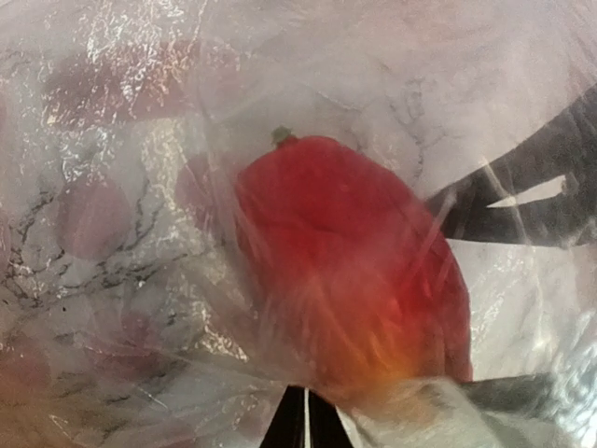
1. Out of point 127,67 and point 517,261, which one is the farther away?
point 517,261
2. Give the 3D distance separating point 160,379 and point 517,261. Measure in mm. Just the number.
205
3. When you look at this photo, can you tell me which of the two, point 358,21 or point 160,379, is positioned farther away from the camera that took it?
point 358,21
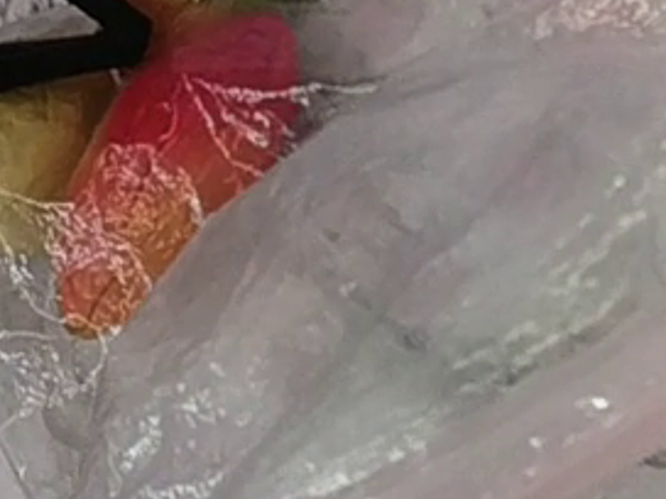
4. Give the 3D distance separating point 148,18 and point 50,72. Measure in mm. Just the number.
38
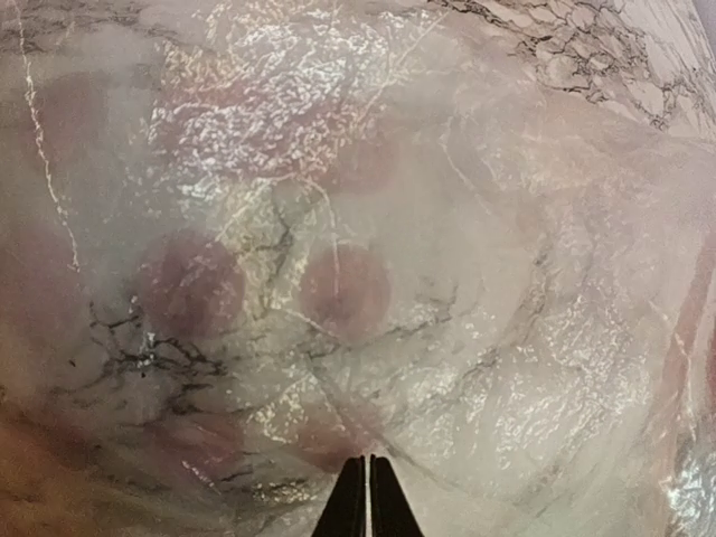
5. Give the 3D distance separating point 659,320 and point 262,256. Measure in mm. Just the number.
238
